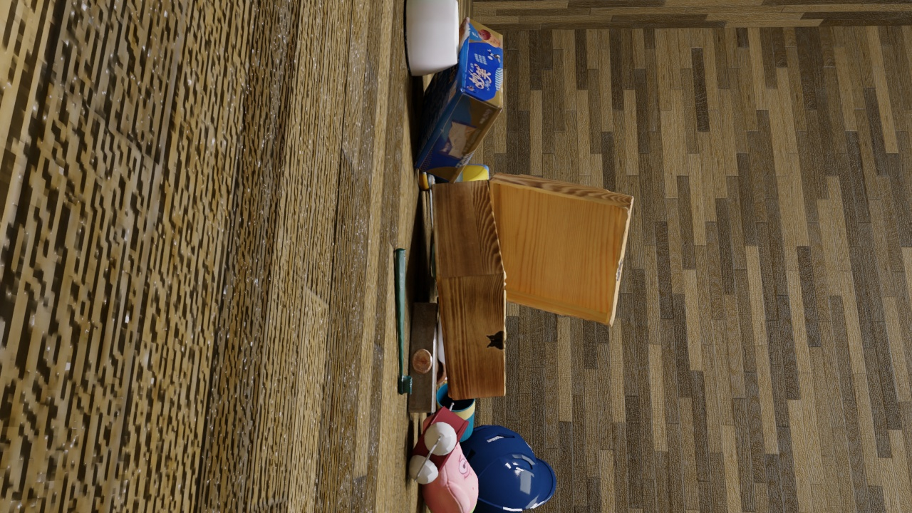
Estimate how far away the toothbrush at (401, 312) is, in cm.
80.3
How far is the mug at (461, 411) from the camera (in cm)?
140.5
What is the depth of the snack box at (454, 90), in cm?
98.4
